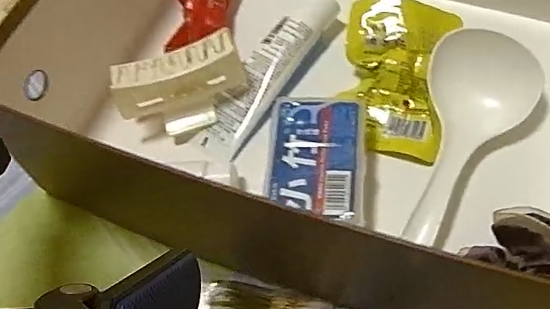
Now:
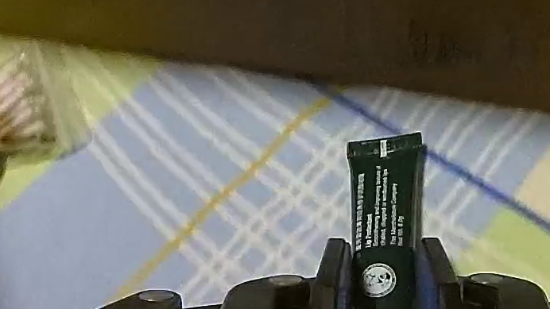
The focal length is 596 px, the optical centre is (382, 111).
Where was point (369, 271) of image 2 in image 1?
out of view
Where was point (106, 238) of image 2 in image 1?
out of view
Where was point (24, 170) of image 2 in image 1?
out of view
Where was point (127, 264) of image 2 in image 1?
out of view
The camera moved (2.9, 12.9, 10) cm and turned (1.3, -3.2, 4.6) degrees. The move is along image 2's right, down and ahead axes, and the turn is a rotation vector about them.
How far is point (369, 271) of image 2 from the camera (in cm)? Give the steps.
Match in image 1: out of view, so can't triangulate
Depth ≈ 13.1 cm
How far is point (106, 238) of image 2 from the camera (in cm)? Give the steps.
Match in image 1: out of view, so can't triangulate
Depth ≈ 18.8 cm
